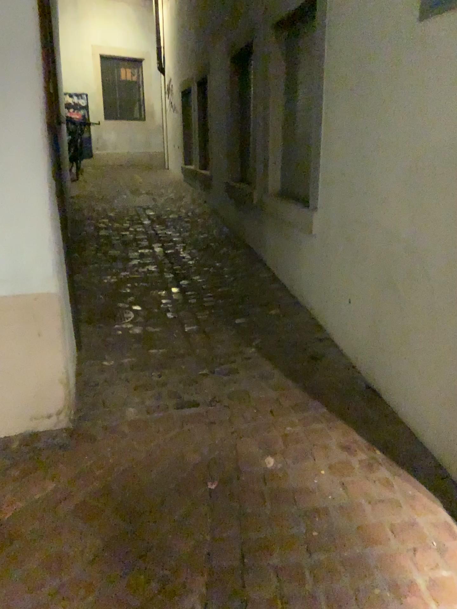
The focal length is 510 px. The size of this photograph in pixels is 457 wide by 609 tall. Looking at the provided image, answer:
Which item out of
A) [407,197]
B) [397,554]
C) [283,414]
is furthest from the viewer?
[283,414]

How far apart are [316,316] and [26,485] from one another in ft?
6.29

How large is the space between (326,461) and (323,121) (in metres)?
1.81

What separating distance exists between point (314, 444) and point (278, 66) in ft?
8.86

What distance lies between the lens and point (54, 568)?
1.45 metres

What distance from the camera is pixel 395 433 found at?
2053 millimetres

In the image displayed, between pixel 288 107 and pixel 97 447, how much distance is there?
99.1 inches

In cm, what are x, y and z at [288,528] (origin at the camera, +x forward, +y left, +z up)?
(163, -19, -74)

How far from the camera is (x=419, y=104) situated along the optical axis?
185 centimetres

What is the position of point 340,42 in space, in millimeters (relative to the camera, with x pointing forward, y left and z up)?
(2479, -552, 1249)

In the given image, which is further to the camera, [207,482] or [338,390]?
[338,390]

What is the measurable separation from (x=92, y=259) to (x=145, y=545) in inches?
121

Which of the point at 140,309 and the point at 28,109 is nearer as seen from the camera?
the point at 28,109

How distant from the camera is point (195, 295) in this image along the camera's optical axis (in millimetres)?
3559

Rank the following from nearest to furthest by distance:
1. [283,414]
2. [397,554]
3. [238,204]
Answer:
[397,554] < [283,414] < [238,204]

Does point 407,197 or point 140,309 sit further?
point 140,309

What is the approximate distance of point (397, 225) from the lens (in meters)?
2.07

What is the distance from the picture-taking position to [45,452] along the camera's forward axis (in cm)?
190

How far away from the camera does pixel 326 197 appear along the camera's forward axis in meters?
2.82

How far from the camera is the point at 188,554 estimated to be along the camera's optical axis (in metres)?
1.54

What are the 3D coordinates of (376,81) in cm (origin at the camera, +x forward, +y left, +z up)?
(215, -63, 92)

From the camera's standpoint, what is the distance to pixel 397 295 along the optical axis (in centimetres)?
212

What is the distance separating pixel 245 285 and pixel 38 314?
199 cm
